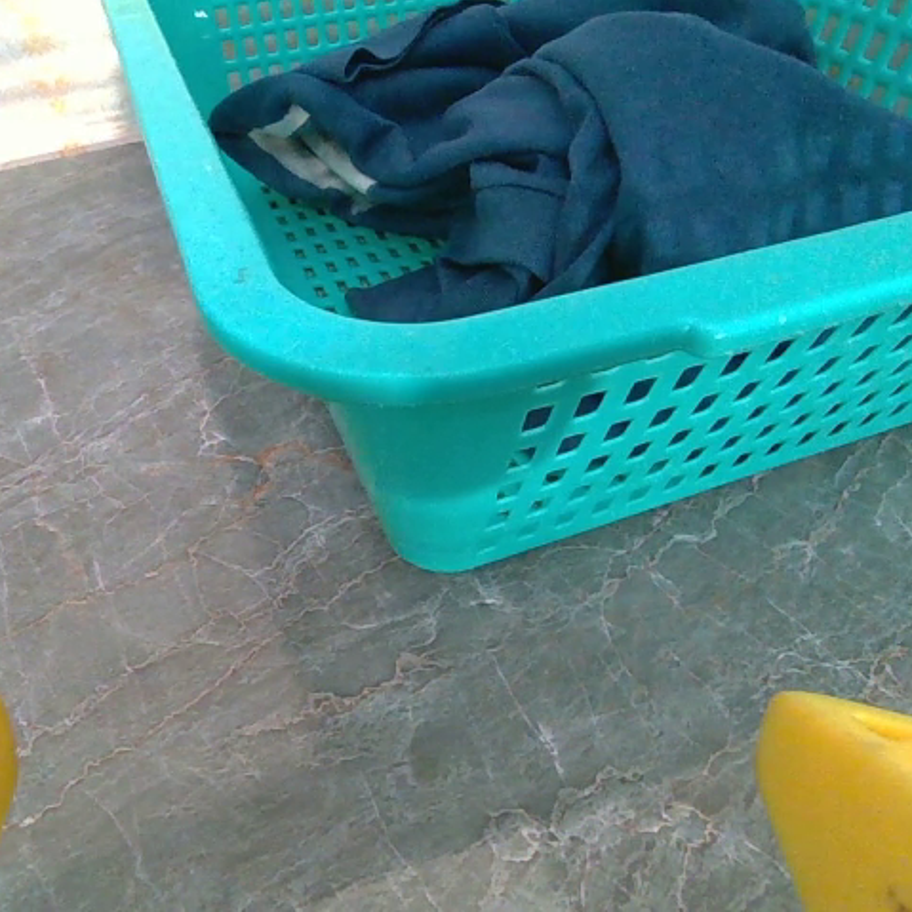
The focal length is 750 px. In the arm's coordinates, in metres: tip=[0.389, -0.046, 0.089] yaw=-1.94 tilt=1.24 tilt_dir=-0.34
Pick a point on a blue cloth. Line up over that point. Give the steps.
Blue cloth: pixel (585, 141)
Going straight down, the gripper lands at: (411, 896)
Gap right in the picture ~ 0.054 m
Gap up in the picture ~ 0.153 m
Picture right, in the arm's axes = (cos(yaw), sin(yaw)) = (cos(-1.94), sin(-1.94)) = (-0.361, -0.933)
Picture up, in the arm's axes = (-sin(yaw), cos(yaw)) = (0.933, -0.361)
Move = gap right * picture right + gap up * picture up = 0.054 * (-0.361, -0.933) + 0.153 * (0.933, -0.361) = (0.123, -0.106) m
Goal = tip + move = (0.389, -0.046) + (0.123, -0.106) = (0.512, -0.152) m
Length of the move = sqrt(0.123**2 + (-0.106)**2) = 0.162 m
Lined up to begin with (within 0.02 m)? 0.162 >= 0.02, so no
